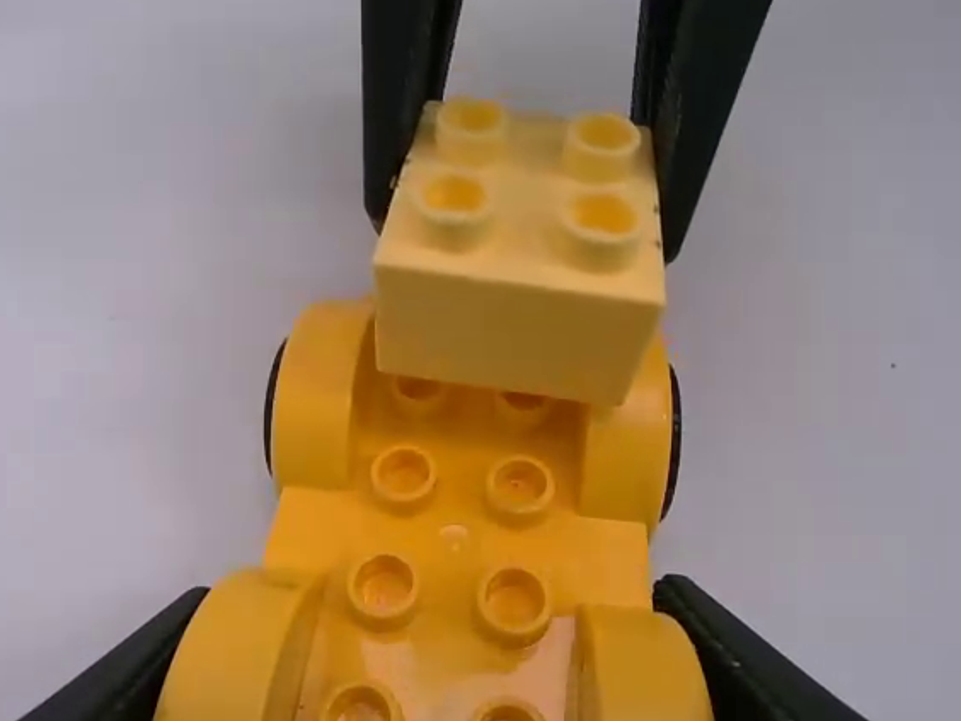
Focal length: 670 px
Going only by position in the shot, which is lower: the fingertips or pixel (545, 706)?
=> Pixel (545, 706) is lower in the shot.
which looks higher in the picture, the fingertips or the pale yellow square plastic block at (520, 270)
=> The pale yellow square plastic block at (520, 270) is higher in the picture.
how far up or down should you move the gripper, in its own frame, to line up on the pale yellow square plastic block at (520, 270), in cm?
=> Up 5 centimeters.
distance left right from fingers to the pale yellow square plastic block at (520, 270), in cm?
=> Right 1 centimeter.
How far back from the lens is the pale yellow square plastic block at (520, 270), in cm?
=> Approx. 7 centimeters.
